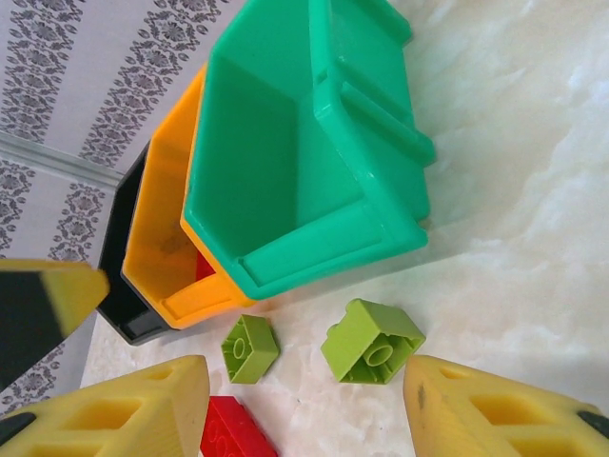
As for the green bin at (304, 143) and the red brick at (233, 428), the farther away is the green bin.
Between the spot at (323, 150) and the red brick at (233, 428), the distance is 19 cm.
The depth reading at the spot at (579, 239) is 13 cm.
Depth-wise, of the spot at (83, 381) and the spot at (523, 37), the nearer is the spot at (523, 37).
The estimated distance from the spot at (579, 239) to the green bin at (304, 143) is 19 cm.
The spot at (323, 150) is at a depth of 26 cm.
